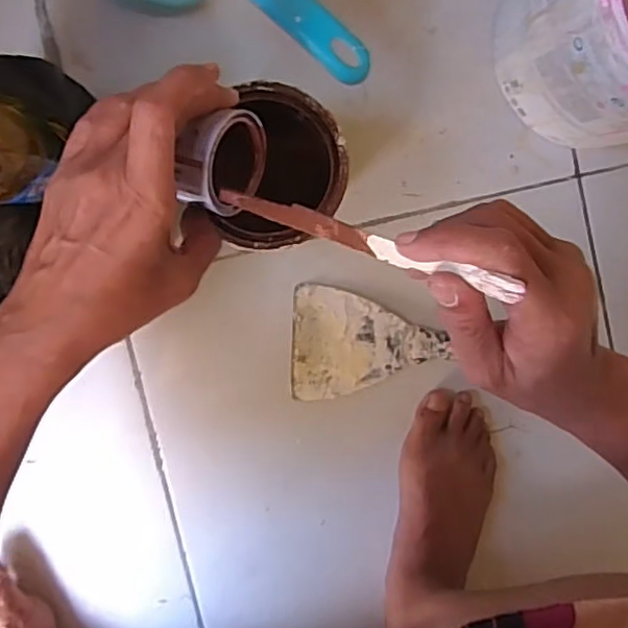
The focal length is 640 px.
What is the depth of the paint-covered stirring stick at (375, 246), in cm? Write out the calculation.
Opposite edges: (222, 195), (523, 296)
True size: about 14.2 cm
Size in pixels = sqrt((523 - 222)^2 + (296 - 195)^2) = 317 px
Depth = focal length * true size / size in pixels = 640 * 14.2 / 317 = 28.7 cm
